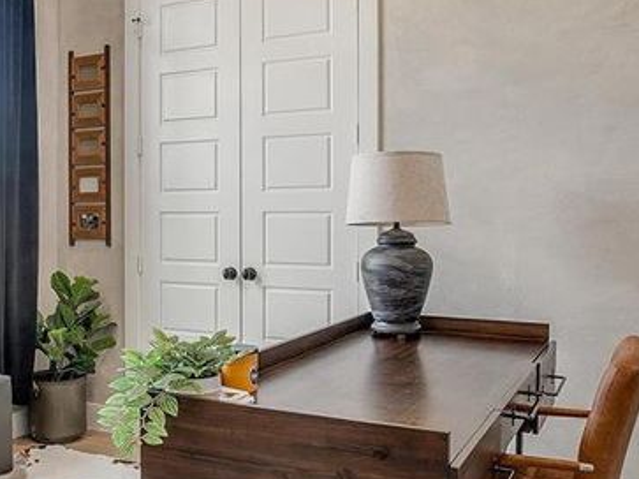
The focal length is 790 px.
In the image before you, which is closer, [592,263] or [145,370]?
[145,370]

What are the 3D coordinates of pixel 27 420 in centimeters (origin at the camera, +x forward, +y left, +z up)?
(423, 162, -100)

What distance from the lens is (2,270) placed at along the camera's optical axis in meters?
3.99

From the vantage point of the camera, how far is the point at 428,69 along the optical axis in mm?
3695

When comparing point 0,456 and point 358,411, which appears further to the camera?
point 0,456

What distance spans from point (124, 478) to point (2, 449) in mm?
589

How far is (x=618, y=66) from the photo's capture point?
135 inches

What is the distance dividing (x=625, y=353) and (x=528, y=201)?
1.44 meters

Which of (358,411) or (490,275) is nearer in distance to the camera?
(358,411)

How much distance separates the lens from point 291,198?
397cm

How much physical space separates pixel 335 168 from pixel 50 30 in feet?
6.44

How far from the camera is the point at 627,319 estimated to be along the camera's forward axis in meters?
3.45

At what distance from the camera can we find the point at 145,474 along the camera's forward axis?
1.75 metres

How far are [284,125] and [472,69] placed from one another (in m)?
0.93

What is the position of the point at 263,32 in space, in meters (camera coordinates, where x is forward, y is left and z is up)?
(4.00, 0.30, 1.05)

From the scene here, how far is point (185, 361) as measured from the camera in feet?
5.72

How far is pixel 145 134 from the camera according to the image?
14.2 ft

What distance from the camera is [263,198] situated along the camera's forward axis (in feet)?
13.2

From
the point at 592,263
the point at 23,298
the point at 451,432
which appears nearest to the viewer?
the point at 451,432

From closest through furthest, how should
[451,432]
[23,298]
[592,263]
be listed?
1. [451,432]
2. [592,263]
3. [23,298]

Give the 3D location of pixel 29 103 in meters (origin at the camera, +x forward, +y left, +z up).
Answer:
(4.18, 1.61, 0.76)

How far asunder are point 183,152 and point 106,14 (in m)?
0.98

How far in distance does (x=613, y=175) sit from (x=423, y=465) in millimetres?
2268
